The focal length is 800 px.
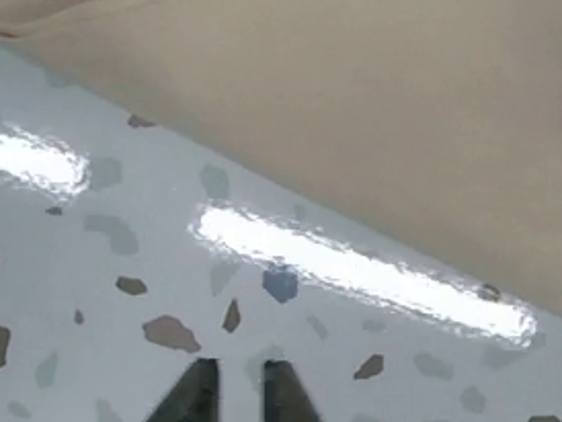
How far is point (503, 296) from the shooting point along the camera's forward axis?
0.930 ft

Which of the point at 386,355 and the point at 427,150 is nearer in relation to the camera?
the point at 427,150

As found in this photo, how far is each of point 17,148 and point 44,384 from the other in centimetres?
8.3

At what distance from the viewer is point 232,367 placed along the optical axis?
0.924 ft

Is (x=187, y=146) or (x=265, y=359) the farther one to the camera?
(x=265, y=359)

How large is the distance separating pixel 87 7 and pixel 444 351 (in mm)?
168

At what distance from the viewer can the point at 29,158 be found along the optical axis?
25.3 centimetres

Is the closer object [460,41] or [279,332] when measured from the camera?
[460,41]

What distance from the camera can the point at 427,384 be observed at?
291 mm

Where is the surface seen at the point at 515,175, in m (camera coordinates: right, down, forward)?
(0.079, -0.012, 0.267)

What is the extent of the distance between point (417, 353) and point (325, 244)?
0.180ft

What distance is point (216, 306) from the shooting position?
0.27 m

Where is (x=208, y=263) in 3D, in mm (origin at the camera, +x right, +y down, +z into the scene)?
(-24, 18, 269)

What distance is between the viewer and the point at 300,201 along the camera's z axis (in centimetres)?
26.5

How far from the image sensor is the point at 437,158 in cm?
26.4

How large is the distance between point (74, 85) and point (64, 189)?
1.33 inches

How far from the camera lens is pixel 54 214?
10.20 inches

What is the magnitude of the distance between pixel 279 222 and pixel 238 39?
6.1cm

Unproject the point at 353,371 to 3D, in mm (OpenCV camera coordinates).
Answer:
(26, 58, 287)

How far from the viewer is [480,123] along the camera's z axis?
0.856 feet

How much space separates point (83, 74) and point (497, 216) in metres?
0.14
